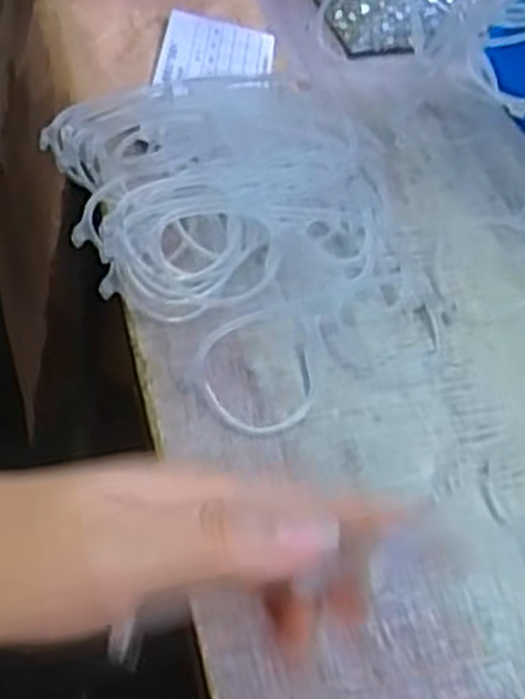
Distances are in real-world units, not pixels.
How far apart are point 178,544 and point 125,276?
235mm

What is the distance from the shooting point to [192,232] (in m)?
0.448

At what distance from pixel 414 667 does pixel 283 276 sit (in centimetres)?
17.3

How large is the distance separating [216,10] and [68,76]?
125 millimetres

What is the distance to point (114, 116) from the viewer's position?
1.550 ft

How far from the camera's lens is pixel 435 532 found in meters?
0.396

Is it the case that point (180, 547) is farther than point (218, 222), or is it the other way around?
point (218, 222)

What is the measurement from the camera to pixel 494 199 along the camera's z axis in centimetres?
55.2

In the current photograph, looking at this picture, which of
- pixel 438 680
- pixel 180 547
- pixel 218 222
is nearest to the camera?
pixel 180 547

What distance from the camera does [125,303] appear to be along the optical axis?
1.402ft

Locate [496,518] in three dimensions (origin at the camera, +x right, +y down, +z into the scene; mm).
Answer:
(97, 70, 407)

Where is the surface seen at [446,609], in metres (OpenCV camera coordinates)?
(0.070, 0.100, 0.375)

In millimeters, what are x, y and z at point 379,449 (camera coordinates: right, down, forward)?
(50, 43, 413)

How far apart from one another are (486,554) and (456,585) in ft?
0.070

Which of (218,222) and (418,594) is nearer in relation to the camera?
(418,594)

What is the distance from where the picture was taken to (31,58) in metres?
0.612

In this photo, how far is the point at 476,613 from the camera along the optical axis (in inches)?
14.88

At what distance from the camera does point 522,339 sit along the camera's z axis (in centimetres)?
47.2

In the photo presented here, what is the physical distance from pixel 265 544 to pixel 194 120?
0.309m

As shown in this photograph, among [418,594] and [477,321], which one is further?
[477,321]

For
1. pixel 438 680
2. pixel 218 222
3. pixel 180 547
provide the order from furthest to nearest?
pixel 218 222
pixel 438 680
pixel 180 547

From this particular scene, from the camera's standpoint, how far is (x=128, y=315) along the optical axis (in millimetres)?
427
